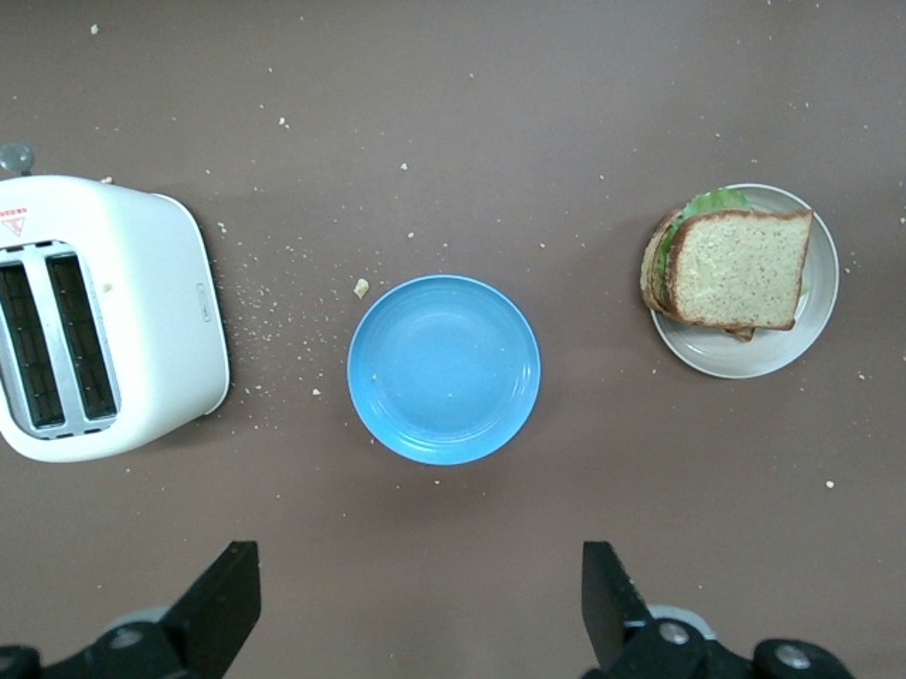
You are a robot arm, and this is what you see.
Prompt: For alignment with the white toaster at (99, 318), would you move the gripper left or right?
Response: left

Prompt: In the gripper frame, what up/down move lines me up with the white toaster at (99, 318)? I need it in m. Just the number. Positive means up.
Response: 0.061

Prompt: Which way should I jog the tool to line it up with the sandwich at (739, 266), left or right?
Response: right

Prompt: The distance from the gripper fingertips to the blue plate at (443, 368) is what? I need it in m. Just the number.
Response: 0.418

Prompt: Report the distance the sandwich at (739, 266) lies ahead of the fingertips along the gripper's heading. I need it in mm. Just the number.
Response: 344

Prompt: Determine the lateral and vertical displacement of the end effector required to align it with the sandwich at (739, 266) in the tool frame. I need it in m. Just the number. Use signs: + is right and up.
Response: (0.267, 0.105)

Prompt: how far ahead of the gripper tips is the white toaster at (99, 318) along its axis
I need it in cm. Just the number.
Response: 25.2

